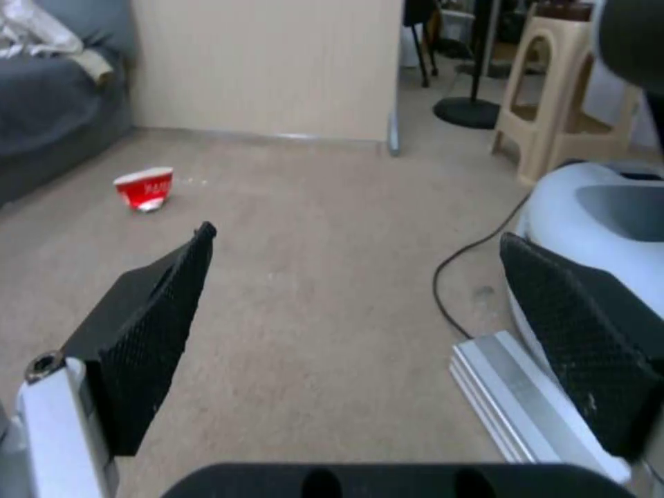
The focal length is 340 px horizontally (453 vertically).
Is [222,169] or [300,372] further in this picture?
[222,169]

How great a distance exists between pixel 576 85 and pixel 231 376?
1236 mm

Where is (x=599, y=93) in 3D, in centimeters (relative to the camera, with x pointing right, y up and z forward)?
(112.5, 50.1, 139.4)

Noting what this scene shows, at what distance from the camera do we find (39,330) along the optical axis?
2.148 ft

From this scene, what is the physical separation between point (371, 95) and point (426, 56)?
185.5 centimetres

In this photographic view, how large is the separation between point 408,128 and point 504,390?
128.5 cm

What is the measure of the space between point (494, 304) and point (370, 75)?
92.1 cm

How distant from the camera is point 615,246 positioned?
0.47m

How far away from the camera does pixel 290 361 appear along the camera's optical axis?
617mm

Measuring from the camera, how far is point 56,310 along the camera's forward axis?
694 millimetres

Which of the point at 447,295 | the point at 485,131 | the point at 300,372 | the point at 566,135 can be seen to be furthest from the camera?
the point at 485,131

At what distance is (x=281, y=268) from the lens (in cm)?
82.3

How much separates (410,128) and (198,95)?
981 millimetres

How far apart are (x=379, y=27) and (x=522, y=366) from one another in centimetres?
111.5

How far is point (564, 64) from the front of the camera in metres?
1.04

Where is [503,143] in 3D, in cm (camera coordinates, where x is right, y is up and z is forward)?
(79.2, 37.5, 153.9)

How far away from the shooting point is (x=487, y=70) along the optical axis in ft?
9.11

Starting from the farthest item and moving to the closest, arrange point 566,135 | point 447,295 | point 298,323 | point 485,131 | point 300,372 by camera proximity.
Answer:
point 485,131
point 566,135
point 447,295
point 298,323
point 300,372

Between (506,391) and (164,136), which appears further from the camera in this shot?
(164,136)

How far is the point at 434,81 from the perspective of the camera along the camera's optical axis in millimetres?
2491

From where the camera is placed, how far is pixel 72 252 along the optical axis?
0.85 m

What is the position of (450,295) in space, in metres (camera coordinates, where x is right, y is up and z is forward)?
(0.270, -0.074, 0.764)
